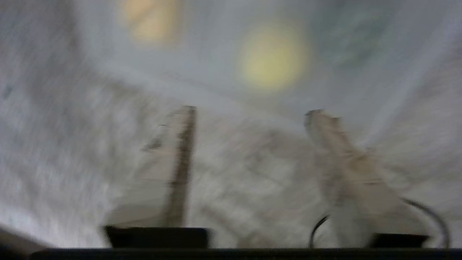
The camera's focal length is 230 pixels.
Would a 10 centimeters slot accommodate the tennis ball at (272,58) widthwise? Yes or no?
yes

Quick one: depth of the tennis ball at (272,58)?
about 10 inches

